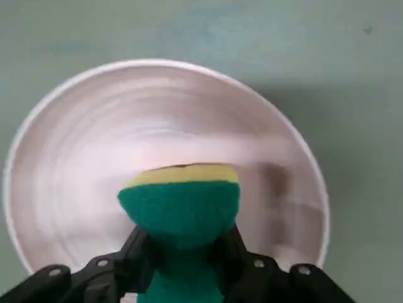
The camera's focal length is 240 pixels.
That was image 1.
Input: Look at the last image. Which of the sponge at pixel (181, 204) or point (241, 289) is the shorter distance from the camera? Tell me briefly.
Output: Point (241, 289) is the nearer one.
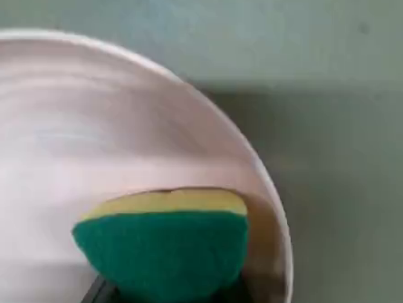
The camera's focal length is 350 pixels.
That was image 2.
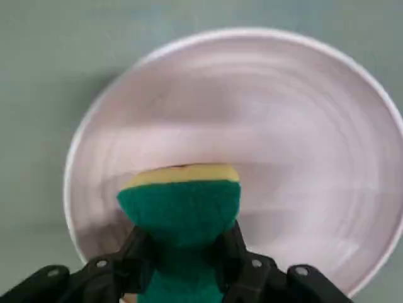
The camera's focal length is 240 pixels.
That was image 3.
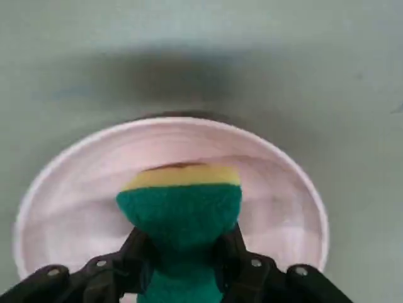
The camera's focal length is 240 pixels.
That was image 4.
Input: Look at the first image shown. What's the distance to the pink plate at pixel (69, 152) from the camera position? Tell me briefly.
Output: It's about 16.2 cm away.
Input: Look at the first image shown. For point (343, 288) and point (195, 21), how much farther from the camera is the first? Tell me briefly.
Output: It's 3.5 cm deeper.
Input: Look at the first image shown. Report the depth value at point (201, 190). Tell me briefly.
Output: Somewhere near 12.3 cm.
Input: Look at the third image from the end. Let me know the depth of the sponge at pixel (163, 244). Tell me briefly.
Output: I'd say 12.2 cm.
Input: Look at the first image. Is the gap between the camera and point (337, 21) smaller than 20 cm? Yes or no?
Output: yes
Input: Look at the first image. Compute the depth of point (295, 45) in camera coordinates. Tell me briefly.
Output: Approximately 13.5 cm.
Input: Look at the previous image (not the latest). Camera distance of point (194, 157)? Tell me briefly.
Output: Its depth is about 15.3 cm.
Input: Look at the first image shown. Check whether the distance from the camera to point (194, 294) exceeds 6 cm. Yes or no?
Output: yes
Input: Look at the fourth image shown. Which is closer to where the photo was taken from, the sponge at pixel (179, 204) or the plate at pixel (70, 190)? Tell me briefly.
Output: The sponge, it seems.
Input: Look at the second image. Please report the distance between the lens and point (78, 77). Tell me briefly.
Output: That's 14.1 cm.
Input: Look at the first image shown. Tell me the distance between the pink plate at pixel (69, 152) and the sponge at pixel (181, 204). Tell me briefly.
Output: 9.1 cm
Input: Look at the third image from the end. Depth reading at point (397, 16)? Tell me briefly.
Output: The camera is 14.3 cm from point (397, 16).
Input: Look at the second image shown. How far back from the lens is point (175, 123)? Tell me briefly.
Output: 14.5 cm from the camera.
